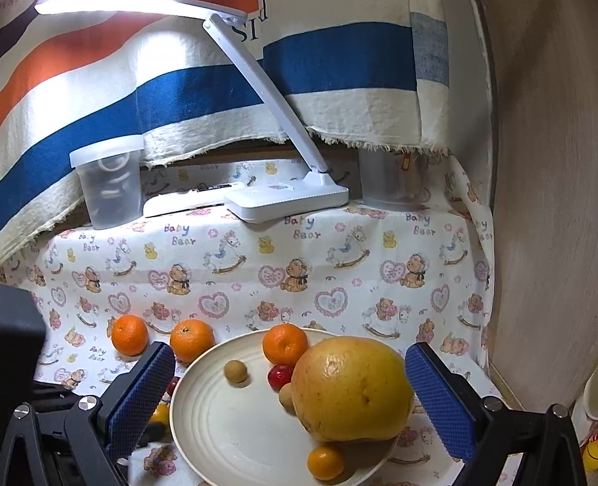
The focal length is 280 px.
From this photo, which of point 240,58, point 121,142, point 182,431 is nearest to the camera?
point 182,431

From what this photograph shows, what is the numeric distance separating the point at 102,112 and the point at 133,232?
0.200 metres

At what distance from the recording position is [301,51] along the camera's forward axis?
21.9cm

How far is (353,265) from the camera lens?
294 mm

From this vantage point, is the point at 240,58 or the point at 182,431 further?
the point at 240,58

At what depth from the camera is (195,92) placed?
27.7 centimetres

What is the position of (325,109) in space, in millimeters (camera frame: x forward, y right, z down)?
(238, 25, -126)

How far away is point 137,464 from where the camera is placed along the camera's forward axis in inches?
5.59

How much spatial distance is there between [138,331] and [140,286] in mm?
53

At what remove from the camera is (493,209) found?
0.900 ft

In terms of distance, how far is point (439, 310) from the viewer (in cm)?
28.4

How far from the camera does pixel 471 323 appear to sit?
28.9cm

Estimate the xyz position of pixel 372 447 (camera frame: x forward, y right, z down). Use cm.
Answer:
(15.8, 5.6, 14.8)

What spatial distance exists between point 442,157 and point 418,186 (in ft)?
0.215

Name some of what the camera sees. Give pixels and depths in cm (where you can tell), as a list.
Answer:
- grapefruit [352, 390]: 14.6 cm
- clear plastic tub [110, 184]
- white desk lamp [286, 198]: 27.4 cm
- plate [218, 433]: 18.4 cm
- wooden panel [562, 230]
- clear cup [390, 180]

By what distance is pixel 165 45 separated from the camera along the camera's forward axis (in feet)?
0.768

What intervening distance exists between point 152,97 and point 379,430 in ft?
1.262

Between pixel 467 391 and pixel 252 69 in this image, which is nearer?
pixel 467 391
